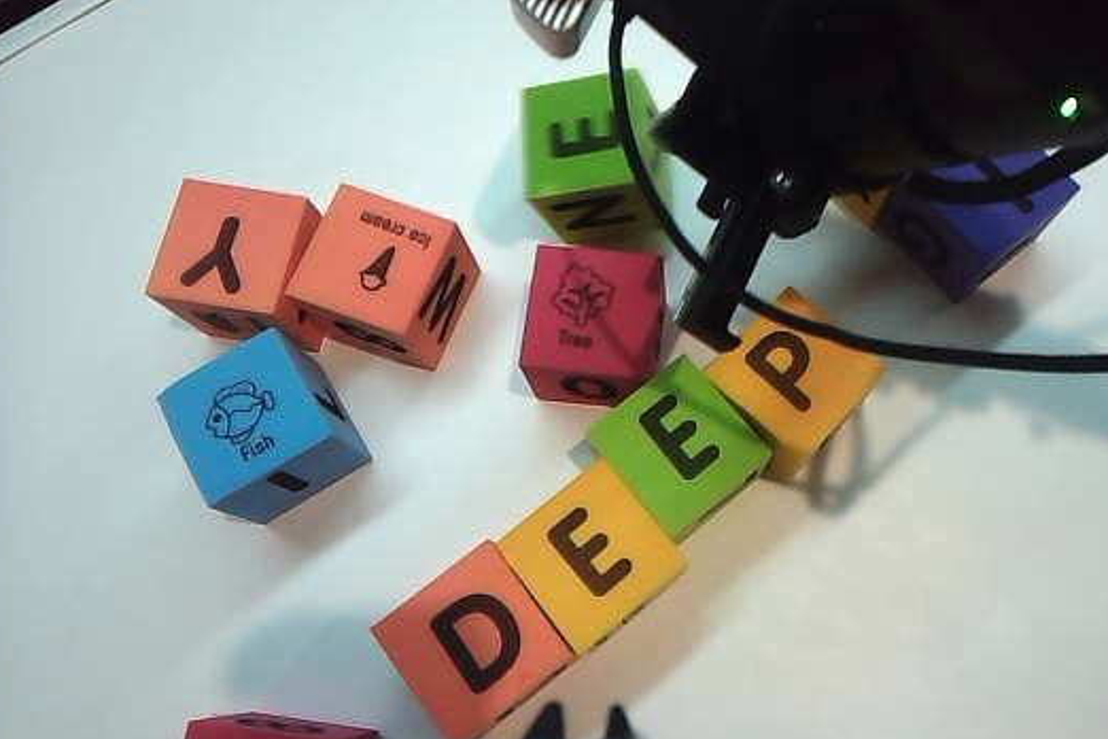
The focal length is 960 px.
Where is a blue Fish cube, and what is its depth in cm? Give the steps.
Pixel: (262, 425)
Edge pixels: (219, 358), (303, 503)
Size in pixels = sqrt((303 - 219)^2 + (503 - 358)^2) = 168 px
True size: about 6.8 cm
Depth = focal length * true size / size in pixels = 960 * 6.8 / 168 = 38.9 cm
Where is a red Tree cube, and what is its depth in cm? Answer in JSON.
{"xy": [597, 323], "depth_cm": 36.9}
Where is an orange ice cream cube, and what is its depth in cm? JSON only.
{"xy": [387, 270], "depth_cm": 37.6}
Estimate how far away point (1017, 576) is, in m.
0.391
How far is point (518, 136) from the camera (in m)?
0.449
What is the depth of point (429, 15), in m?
0.469
